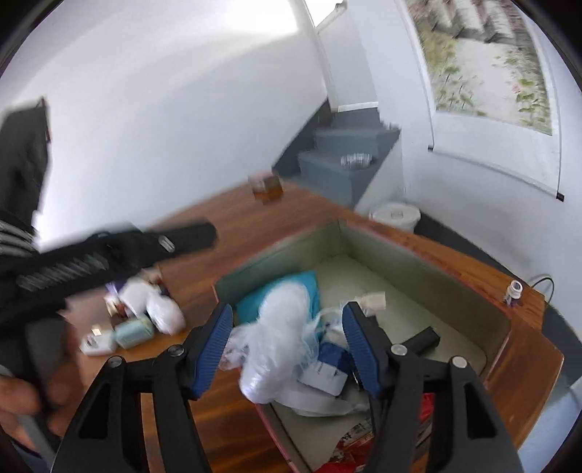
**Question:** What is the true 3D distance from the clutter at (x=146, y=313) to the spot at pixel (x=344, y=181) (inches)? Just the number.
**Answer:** 50.1

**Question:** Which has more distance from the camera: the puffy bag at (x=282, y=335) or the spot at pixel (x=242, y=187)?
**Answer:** spot at pixel (x=242, y=187)

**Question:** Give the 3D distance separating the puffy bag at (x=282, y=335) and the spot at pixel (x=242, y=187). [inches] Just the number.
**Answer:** 28.3

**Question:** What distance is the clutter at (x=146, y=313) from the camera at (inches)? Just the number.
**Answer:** 11.0

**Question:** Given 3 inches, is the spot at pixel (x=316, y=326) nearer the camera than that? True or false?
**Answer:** false

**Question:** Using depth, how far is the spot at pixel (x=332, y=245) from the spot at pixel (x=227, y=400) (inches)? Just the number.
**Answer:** 8.9

